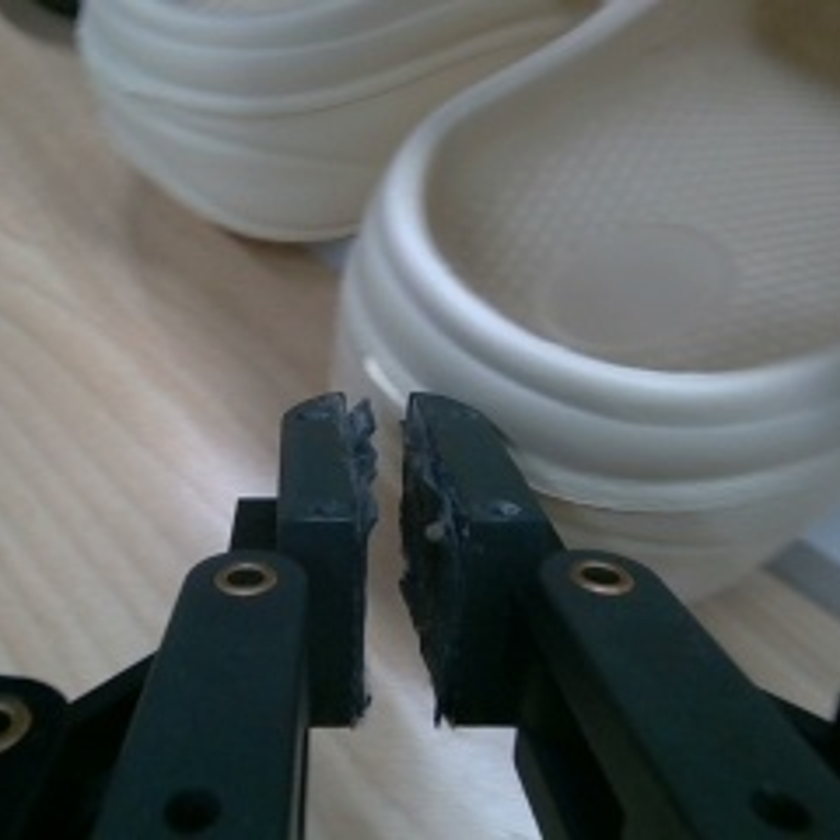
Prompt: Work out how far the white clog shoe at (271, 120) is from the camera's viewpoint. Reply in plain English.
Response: The depth is 147 millimetres.

